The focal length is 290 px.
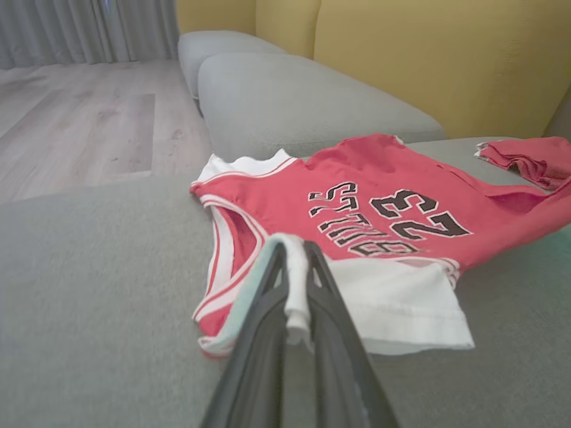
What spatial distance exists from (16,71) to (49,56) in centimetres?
33.7

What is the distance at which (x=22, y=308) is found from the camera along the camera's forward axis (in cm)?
23.6

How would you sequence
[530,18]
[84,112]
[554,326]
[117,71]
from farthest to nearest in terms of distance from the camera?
[117,71] > [84,112] > [530,18] > [554,326]

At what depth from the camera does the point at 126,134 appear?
1.502m

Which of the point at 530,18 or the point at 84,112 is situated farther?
the point at 84,112

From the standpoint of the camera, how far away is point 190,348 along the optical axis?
0.687 feet

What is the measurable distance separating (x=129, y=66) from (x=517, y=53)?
3.163 meters

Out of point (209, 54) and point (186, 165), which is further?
point (209, 54)

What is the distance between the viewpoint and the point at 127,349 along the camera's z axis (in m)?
0.208

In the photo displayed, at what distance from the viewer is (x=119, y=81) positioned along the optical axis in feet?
7.845

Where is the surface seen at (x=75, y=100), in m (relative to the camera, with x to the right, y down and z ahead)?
(-1.382, -0.753, 1.956)

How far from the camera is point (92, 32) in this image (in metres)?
2.838

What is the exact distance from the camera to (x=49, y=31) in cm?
273.9

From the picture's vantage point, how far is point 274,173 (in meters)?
0.412

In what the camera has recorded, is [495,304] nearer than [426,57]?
Yes

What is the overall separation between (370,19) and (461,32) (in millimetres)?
459

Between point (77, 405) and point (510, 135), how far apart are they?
1.017 m

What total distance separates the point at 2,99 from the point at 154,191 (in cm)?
242.5

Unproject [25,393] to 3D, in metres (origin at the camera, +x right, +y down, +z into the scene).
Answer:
(-0.172, 0.118, 0.183)

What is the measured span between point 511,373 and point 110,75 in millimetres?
3114

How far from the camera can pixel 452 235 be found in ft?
0.992

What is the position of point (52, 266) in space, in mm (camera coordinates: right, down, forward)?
(-220, 50, 274)

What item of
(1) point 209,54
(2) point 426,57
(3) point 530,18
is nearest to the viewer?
(3) point 530,18
